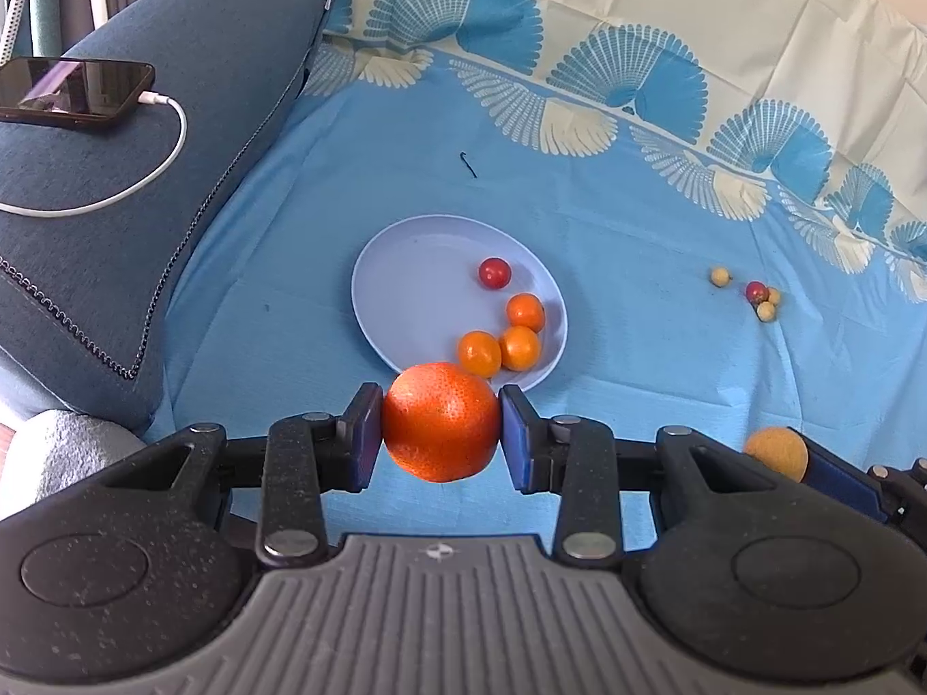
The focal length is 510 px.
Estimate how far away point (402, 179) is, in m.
0.549
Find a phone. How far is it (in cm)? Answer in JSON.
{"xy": [65, 92], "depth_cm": 27.6}
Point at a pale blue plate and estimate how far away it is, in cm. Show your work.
Pixel: (417, 292)
Opposite edges: (352, 280), (566, 319)
Apparent size = sqrt((566 - 352)^2 + (319 - 280)^2) = 218 px
True size ≈ 19.6 cm
Distance = focal length * true size / apparent size = 510 * 19.6 / 218 = 45.9 cm
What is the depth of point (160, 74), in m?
0.340
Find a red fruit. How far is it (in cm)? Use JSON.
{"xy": [493, 274], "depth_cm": 46.7}
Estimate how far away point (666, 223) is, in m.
0.618
